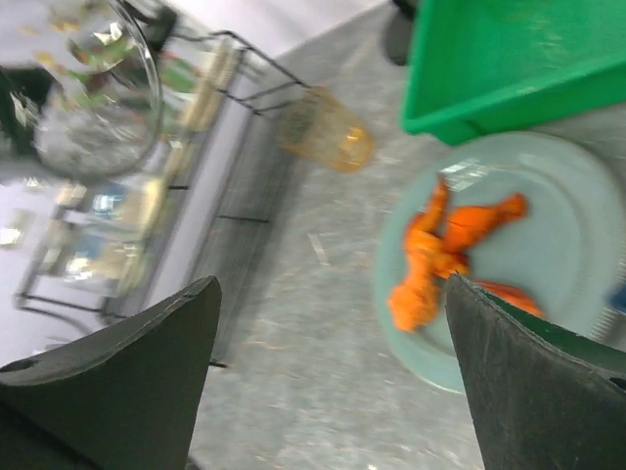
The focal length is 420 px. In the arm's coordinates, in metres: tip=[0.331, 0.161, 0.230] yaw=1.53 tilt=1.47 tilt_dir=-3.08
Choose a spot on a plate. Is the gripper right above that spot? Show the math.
Plate: pixel (560, 254)
Going straight down, the gripper lands at: (559, 381)
Gap right in the picture ≈ 0.029 m
Gap up in the picture ≈ 0.083 m
Picture right, in the arm's axes = (cos(yaw), sin(yaw)) = (cos(1.53), sin(1.53)) = (0.041, 0.999)
Picture up, in the arm's axes = (-sin(yaw), cos(yaw)) = (-0.999, 0.041)
Move = gap right × picture right + gap up × picture up = 0.029 × (0.041, 0.999) + 0.083 × (-0.999, 0.041) = (-0.082, 0.032) m
Target = tip + move = (0.331, 0.161) + (-0.082, 0.032) = (0.249, 0.193) m
Distance to move = √((-0.082)² + 0.032²) = 0.088 m
Lined up (within 0.02 m)? 0.088 ≥ 0.02, so no
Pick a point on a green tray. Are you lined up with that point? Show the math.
Green tray: pixel (519, 63)
Going straight down, the gripper lands at: (559, 381)
Gap right in the picture ≈ 0.044 m (as if seen from straight overhead; perspective puts the point's pixel left of the landing spot)
Gap up in the picture ≈ 0.287 m
Picture right, in the arm's axes = (cos(yaw), sin(yaw)) = (cos(1.53), sin(1.53)) = (0.041, 0.999)
Picture up, in the arm's axes = (-sin(yaw), cos(yaw)) = (-0.999, 0.041)
Move = gap right × picture right + gap up × picture up = 0.044 × (0.041, 0.999) + 0.287 × (-0.999, 0.041) = (-0.285, 0.056) m
Target = tip + move = (0.331, 0.161) + (-0.285, 0.056) = (0.046, 0.217) m
Distance to move = √((-0.285)² + 0.056²) = 0.290 m
Lined up (within 0.02 m)? 0.290 ≥ 0.02, so no
